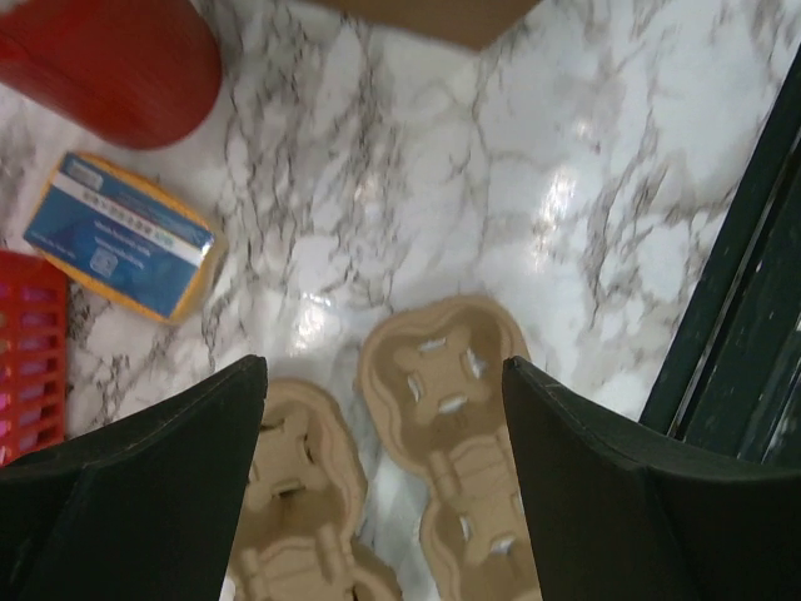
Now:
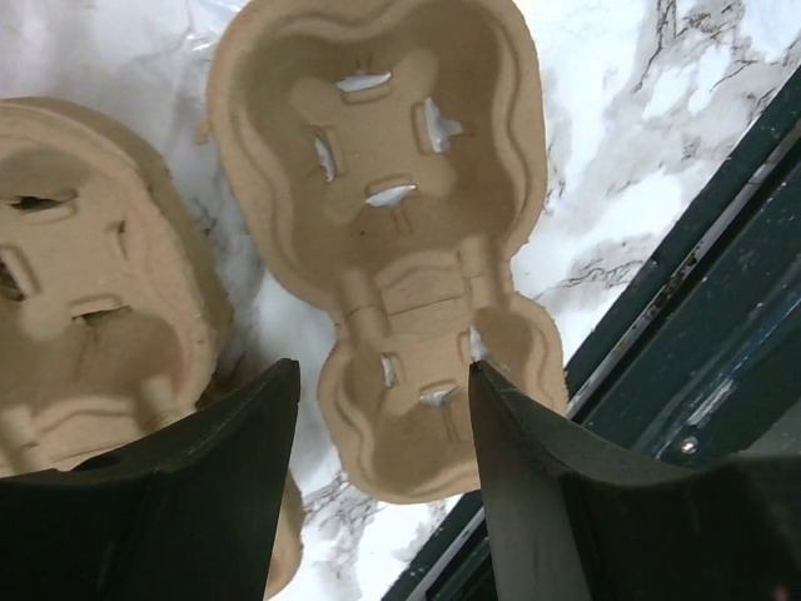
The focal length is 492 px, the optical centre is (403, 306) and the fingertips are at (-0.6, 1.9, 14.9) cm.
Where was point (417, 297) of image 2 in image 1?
[476, 464]
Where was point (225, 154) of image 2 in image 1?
[366, 393]
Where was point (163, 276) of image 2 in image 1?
[338, 460]
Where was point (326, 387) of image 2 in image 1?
[424, 531]
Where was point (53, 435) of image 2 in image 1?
[269, 564]
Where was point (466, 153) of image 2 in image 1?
[493, 377]
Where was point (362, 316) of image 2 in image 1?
[443, 481]
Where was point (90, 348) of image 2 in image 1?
[286, 511]
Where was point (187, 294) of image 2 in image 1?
[350, 469]
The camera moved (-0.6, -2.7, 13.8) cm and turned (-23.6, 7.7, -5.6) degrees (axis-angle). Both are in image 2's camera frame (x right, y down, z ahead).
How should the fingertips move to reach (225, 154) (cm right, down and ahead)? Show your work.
Same point in image 1: (366, 393)
Lens distortion: small
With the camera's turn undone = (366, 393) rotated by (23.6, -7.7, 5.6) degrees = (298, 179)
Shift in x = 298 - 225 = 73 px
Pixels from centre = 298 - 403 = -105 px
Depth = (focal length · move right - pixels from centre · move ahead) / shift = (492 · (-0.6) - (-105) · 13.8) / 73 = (-295.2 - (-1449)) / 73 = 1153.8 / 73 = 15.8 cm
Right of the camera = (x - centre x) · depth / focal length = (225 - 403) · 15.8 / 492 = -5.7 cm
Down from the camera = (y - centre y) · depth / focal length = (154 - 306) · 15.8 / 492 = -4.9 cm
From the fingertips = (right, down, depth) - fingertips = (-5.7, -4.9, 15.8) - (-0.6, 1.9, 14.9) = (-5.1, -6.8, 0.9) cm
If I closed now, would that point be between the fingertips? no
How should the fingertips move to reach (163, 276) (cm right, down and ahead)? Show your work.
Same point in image 1: (338, 460)
Lens distortion: small
With the camera's turn undone = (338, 460) rotated by (23.6, -7.7, 5.6) degrees = (267, 243)
Shift in x = 267 - 163 = 104 px
Pixels from centre = 267 - 403 = -136 px
Depth = (focal length · move right - pixels from centre · move ahead) / shift = (492 · (-0.6) - (-136) · 13.8) / 104 = (-295.2 - (-1876.8)) / 104 = 1581.6 / 104 = 15.2 cm
Right of the camera = (x - centre x) · depth / focal length = (163 - 403) · 15.2 / 492 = -7.4 cm
Down from the camera = (y - centre y) · depth / focal length = (276 - 306) · 15.2 / 492 = -0.9 cm
From the fingertips = (right, down, depth) - fingertips = (-7.4, -0.9, 15.2) - (-0.6, 1.9, 14.9) = (-6.8, -2.8, 0.3) cm
If I closed now, would that point be between the fingertips? no
